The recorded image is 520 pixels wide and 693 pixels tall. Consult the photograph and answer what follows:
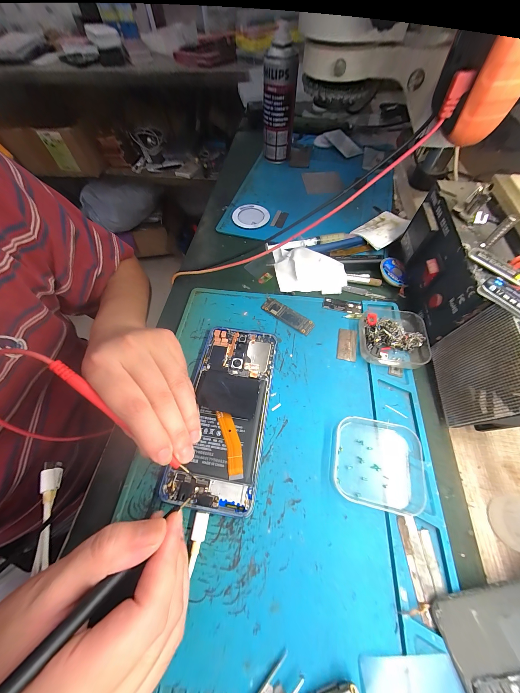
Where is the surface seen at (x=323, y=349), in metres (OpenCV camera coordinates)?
(0.068, 0.003, 0.244)

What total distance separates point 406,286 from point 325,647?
0.319 metres

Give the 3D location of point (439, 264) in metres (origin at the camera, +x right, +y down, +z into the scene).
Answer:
(0.171, -0.078, 0.217)

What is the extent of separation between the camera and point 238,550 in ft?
0.546

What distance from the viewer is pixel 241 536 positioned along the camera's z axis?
0.559ft

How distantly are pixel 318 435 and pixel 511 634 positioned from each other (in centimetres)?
15.0

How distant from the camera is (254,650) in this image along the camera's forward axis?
0.142 m

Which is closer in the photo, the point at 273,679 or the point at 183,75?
the point at 273,679

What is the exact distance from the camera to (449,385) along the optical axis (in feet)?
0.675

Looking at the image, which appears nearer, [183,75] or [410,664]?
[410,664]

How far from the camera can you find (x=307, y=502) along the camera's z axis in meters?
0.180

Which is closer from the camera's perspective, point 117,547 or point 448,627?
point 117,547

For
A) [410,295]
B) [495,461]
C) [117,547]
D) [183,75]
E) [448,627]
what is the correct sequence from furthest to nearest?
[183,75] → [410,295] → [495,461] → [448,627] → [117,547]

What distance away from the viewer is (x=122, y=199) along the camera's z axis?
3.677 feet

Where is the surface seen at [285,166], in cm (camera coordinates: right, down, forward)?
(4.7, -33.5, 42.4)

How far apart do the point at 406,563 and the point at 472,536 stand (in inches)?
2.26

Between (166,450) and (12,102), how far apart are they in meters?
1.215

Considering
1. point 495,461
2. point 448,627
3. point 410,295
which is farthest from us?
point 410,295

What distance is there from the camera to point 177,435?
0.174m

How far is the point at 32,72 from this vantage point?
68.0 cm

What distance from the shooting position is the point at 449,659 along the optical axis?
137 mm

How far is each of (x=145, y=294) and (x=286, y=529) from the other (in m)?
0.321

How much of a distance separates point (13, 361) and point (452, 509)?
1.284ft
